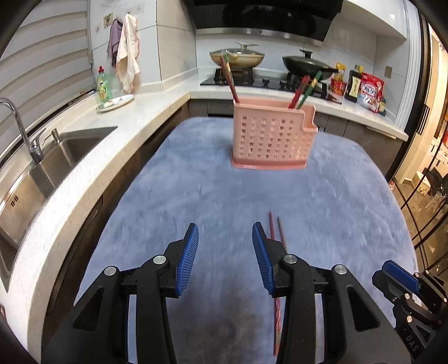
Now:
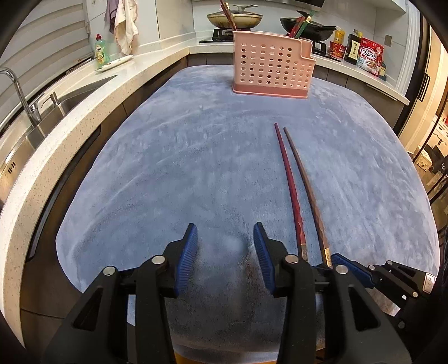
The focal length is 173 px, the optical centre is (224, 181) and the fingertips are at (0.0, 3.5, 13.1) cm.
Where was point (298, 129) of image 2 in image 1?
[291, 216]
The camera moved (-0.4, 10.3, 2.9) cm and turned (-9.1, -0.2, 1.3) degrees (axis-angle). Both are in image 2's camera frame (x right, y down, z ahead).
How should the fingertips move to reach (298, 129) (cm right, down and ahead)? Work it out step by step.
Same point in image 1: (291, 216)
Lens distortion: too large to triangulate
Depth ≈ 27.0 cm
Right of the camera ≈ 12.8 cm
Down from the camera ≈ -9.0 cm
From the fingertips = (right, down, depth) − fingertips = (12.8, -9.0, 27.0) − (0.0, 3.5, 13.1) = (12.8, -12.5, 13.9) cm
Between the fingers? no
